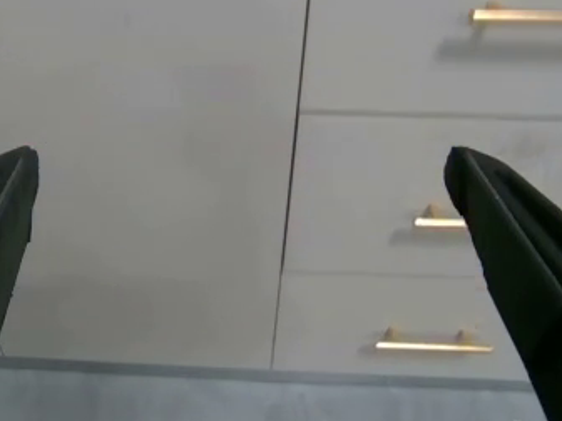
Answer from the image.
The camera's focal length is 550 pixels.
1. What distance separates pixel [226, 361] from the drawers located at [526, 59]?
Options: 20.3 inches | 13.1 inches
20.3 inches
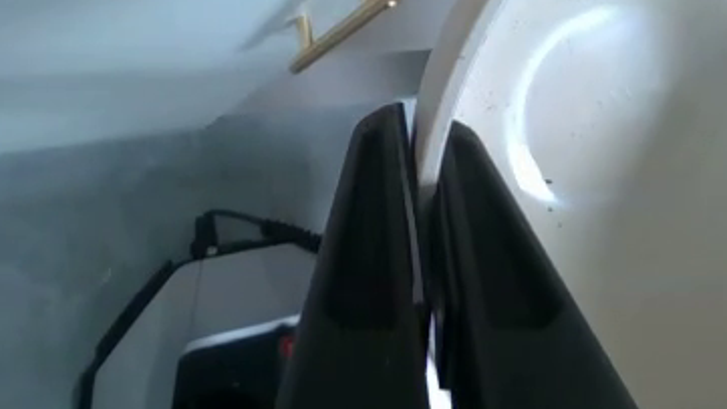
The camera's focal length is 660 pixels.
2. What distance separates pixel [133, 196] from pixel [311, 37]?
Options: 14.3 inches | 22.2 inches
22.2 inches
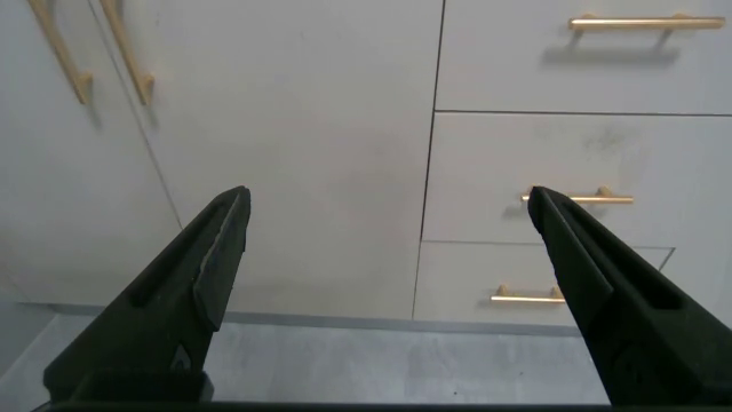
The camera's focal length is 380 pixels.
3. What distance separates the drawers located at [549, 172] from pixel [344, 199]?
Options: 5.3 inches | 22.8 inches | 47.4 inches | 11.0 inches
11.0 inches
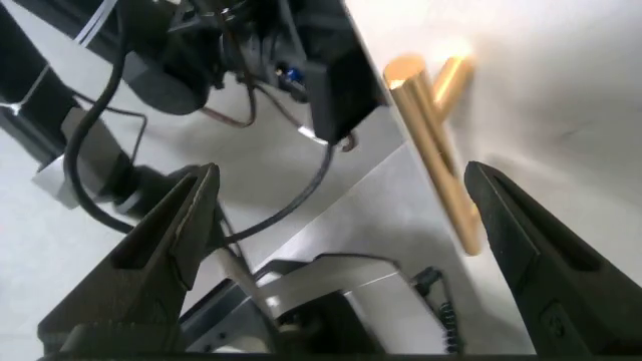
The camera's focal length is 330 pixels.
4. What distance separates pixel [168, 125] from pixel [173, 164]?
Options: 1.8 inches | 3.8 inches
3.8 inches
